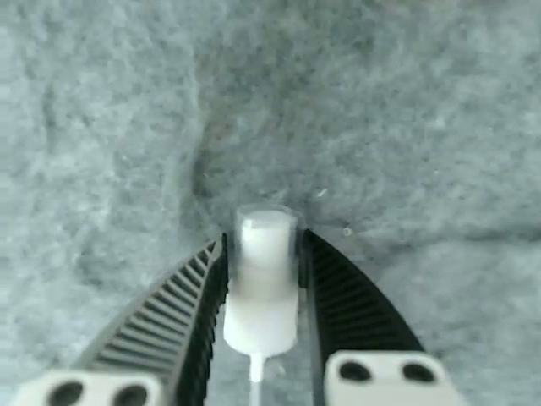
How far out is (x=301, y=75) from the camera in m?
0.10

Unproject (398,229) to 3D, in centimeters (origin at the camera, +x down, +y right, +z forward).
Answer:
(0.8, 4.0, 11.7)

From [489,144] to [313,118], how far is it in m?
0.05

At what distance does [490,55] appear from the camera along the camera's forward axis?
0.10 meters

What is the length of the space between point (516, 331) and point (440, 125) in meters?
0.07

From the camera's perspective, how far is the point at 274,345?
11.9 centimetres

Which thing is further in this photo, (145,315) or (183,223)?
(183,223)

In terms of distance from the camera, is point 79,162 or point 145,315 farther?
point 79,162

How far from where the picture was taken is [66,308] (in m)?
0.12

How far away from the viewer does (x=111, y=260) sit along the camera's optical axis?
0.12 meters

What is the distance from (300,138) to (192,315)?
2.21 inches

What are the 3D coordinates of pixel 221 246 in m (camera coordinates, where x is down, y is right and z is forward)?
(0.013, -0.014, 0.112)

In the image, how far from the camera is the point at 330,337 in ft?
0.27

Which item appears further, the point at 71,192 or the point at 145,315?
the point at 71,192

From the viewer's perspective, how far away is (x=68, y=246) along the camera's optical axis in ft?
0.39

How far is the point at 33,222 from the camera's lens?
117mm

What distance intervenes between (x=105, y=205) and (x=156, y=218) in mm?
16

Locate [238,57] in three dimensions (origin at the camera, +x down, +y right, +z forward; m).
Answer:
(-0.040, -0.008, 0.104)

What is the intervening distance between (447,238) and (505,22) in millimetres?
62

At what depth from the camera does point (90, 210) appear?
0.12m

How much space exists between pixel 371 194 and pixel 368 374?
5.6cm
